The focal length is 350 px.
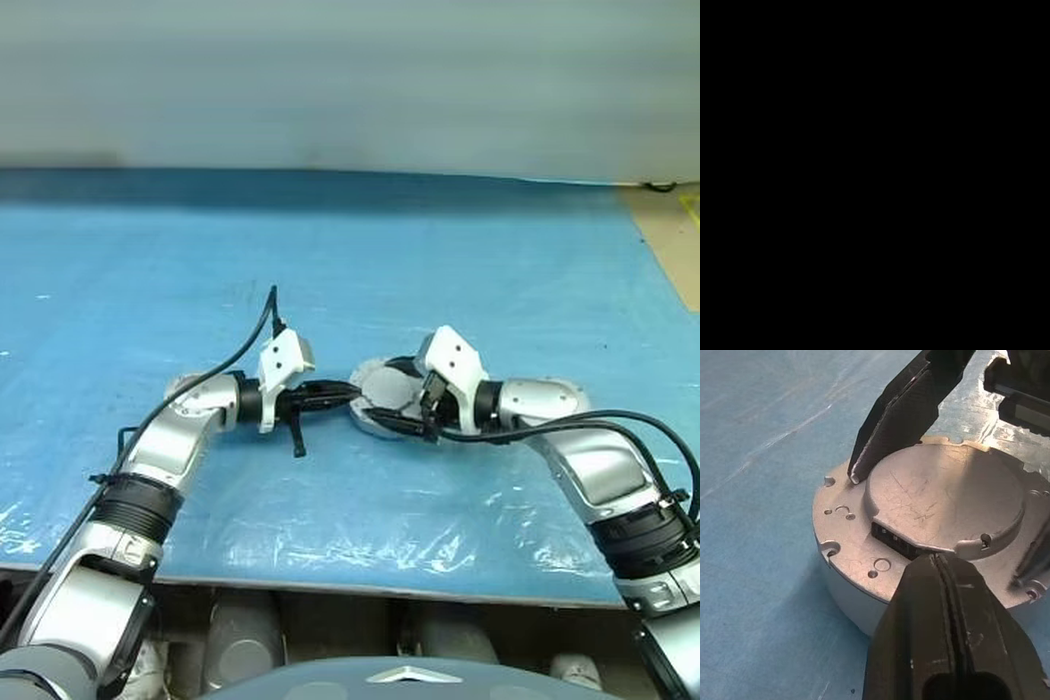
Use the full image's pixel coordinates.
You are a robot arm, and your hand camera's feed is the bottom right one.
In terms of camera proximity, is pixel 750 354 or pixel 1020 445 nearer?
pixel 1020 445

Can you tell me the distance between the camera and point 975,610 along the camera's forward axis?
6.6 cm

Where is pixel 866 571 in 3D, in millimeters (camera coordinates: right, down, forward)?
(-2, 14, 104)

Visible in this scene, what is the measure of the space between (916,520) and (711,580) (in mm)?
99

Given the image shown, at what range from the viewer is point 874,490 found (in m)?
0.12

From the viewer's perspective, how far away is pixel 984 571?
9.9 cm

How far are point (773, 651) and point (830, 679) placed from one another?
0.081 ft

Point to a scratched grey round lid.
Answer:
(946, 498)

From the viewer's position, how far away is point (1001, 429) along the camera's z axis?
25.8cm

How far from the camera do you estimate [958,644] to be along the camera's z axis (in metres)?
0.06

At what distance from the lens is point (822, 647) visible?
136 millimetres

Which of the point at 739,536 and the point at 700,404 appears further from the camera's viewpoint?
the point at 700,404

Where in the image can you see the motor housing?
(845, 602)

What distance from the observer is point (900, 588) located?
78 millimetres

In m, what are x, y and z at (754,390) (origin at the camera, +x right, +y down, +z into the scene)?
(-0.096, -0.108, 0.289)

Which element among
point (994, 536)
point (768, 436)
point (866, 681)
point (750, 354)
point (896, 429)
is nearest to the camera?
point (866, 681)

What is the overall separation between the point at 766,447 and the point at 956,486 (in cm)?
15.2

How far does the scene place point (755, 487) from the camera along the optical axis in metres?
0.20

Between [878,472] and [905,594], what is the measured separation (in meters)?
0.06
